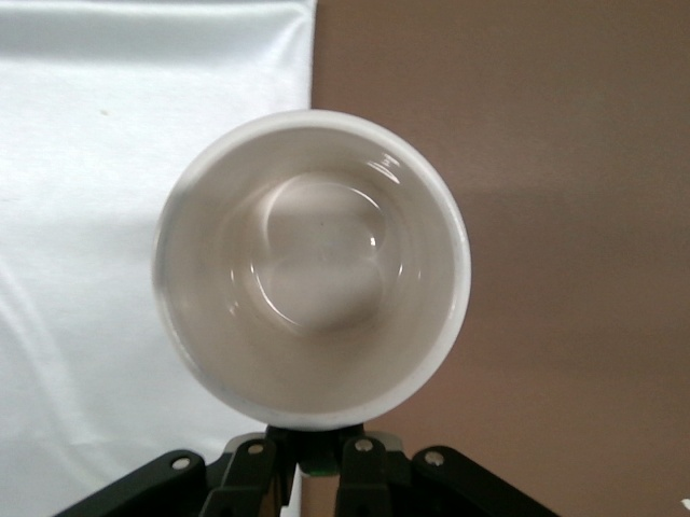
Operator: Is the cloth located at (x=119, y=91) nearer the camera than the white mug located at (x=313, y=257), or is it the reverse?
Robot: the white mug
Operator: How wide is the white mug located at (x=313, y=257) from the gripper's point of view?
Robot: 9.9 centimeters
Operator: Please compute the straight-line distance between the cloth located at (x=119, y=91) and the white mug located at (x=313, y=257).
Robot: 20.4 centimeters
